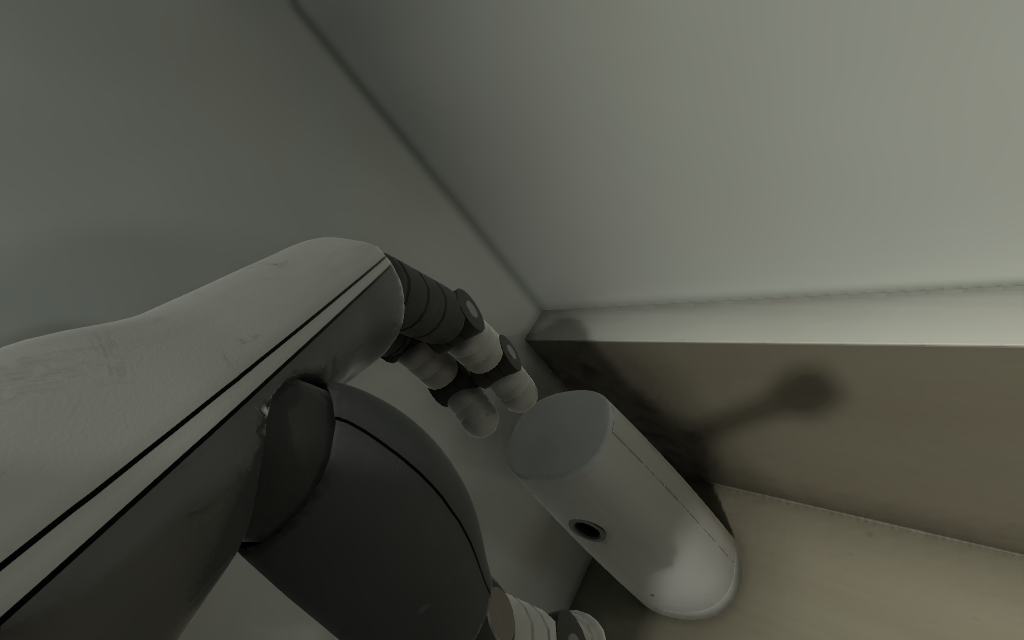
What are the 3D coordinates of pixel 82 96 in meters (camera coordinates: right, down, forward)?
(-0.190, -0.099, 0.228)

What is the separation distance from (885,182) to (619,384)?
0.210m

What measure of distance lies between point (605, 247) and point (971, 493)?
0.229 meters

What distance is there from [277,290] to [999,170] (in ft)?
0.762

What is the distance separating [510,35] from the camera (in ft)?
0.767

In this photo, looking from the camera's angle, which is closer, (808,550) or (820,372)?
(820,372)

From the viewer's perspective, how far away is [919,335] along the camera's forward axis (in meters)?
0.213

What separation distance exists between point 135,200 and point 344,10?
14.3 cm

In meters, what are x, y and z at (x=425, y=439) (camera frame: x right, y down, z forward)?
(-0.019, 0.026, 0.113)

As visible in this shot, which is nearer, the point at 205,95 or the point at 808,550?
the point at 205,95

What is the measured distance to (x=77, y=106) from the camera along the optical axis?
22.7 cm

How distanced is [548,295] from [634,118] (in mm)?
173

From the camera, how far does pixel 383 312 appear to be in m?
0.146

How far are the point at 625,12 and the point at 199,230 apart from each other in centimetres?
22.0

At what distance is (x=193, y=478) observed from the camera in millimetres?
75

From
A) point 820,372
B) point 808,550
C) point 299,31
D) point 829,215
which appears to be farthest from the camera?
point 808,550

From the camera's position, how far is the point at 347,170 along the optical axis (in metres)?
0.306

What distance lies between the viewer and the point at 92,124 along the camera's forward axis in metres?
0.230

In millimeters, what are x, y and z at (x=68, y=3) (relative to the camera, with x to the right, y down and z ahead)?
(-194, -139, 225)

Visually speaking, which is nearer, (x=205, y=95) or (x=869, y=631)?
(x=205, y=95)

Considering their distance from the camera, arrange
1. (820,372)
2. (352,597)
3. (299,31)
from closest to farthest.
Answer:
(352,597) < (820,372) < (299,31)

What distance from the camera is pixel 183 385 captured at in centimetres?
8.2

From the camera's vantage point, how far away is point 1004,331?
0.639 ft
